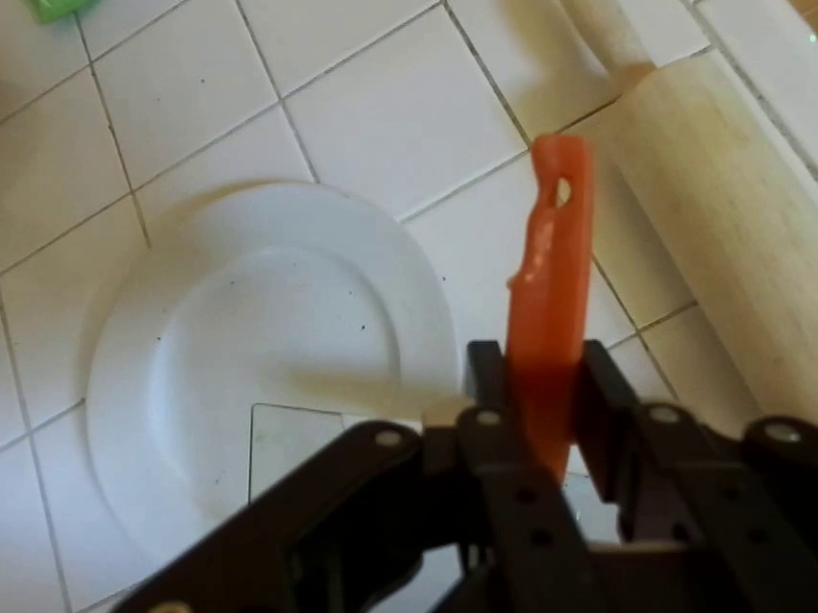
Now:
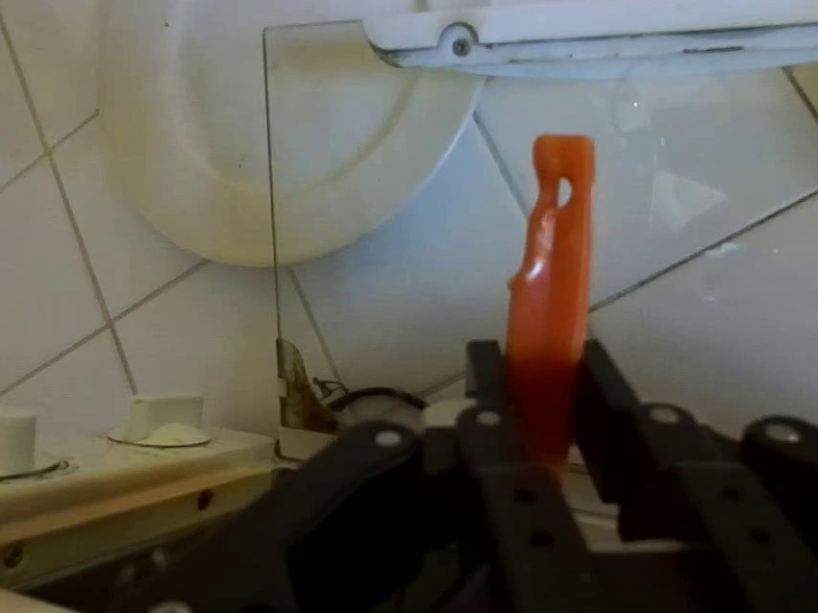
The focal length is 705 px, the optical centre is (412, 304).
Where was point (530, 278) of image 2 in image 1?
moved
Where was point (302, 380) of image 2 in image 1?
out of view
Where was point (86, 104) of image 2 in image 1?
[73, 391]
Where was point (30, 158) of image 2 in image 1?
[11, 436]
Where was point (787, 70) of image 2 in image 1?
hidden
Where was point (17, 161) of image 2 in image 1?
out of view
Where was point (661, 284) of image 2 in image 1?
out of view
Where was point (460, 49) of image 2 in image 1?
hidden
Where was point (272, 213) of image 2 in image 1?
hidden
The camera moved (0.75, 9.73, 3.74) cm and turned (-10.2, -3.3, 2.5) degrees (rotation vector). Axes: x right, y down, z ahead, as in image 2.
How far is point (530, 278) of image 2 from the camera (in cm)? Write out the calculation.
In image 1: it moved, so can't triangulate
Depth by eye ≈ 16.1 cm
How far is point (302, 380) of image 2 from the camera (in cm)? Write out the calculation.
In image 1: out of view, so can't triangulate
Depth by eye ≈ 29.9 cm
